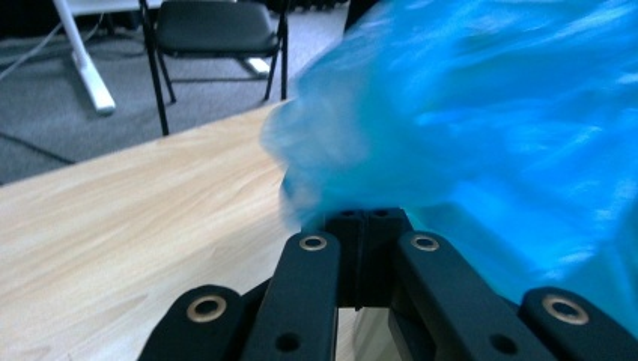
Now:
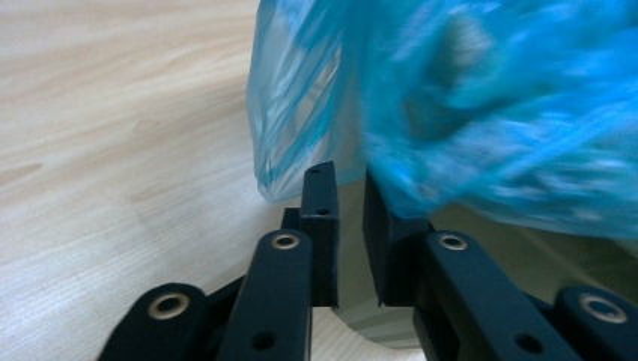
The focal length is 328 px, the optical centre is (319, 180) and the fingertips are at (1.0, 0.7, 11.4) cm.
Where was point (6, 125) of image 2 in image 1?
[124, 264]
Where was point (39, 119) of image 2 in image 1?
[145, 256]
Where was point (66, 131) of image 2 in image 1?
[164, 263]
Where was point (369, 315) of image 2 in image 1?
out of view
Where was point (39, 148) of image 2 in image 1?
[146, 280]
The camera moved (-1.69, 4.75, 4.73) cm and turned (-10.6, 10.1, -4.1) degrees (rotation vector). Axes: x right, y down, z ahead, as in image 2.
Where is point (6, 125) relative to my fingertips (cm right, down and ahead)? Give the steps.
Same point in image 1: (124, 264)
Lens distortion: small
Without the rotation = (124, 264) rotated by (10.6, -10.1, 4.1) degrees = (39, 191)
Disparity in y = 191 − 125 = 66 px
Pixels from centre = 191 − 180 = 11 px
Depth = (focal length × move down − pixels from centre × move ahead) ÷ disparity = (328 × 4.75 − 11 × 4.73) ÷ 66 = (1558 − 52.03) ÷ 66 = 1505.97 ÷ 66 = 22.8 cm
Right of the camera ≈ -21.9 cm
Down from the camera ≈ -3.9 cm
From the fingertips = (right, down, depth) − fingertips = (-21.9, -3.9, 22.8) − (1.0, 0.7, 11.4) = (-22.9, -4.6, 11.4) cm
Would the fingertips close on that exact spot? no
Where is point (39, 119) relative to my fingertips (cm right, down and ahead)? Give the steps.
Same point in image 1: (145, 256)
Lens distortion: small
Without the rotation = (145, 256) rotated by (10.6, -10.1, 4.1) degrees = (64, 183)
Disparity in y = 183 − 119 = 64 px
Pixels from centre = 183 − 180 = 3 px
Depth = (focal length × move down − pixels from centre × move ahead) ÷ disparity = (328 × 4.75 − 3 × 4.73) ÷ 64 = (1558 − 14.19) ÷ 64 = 1543.81 ÷ 64 = 24.1 cm
Right of the camera ≈ -20.8 cm
Down from the camera ≈ -4.6 cm
From the fingertips = (right, down, depth) − fingertips = (-20.8, -4.6, 24.1) − (1.0, 0.7, 11.4) = (-21.8, -5.3, 12.7) cm
Would the fingertips close on that exact spot? no
